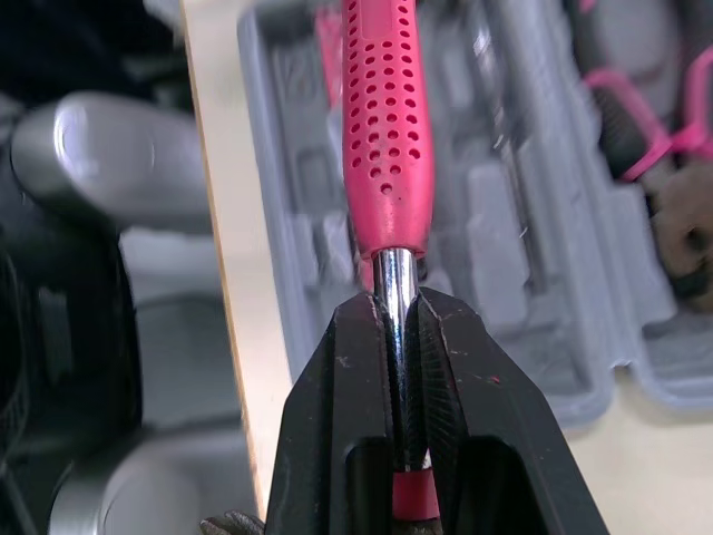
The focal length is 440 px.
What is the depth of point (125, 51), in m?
0.819
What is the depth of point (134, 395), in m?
0.307
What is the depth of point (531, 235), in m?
0.171
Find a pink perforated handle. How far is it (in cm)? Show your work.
Location: (387, 128)
Endpoints: (344, 130), (428, 124)
Apparent size = √((428 - 344)² + (130 - 124)²) = 84 px
Actual size ≈ 2.0 cm
Depth = focal length × actual size / apparent size = 440 × 2.0 / 84 = 10.5 cm
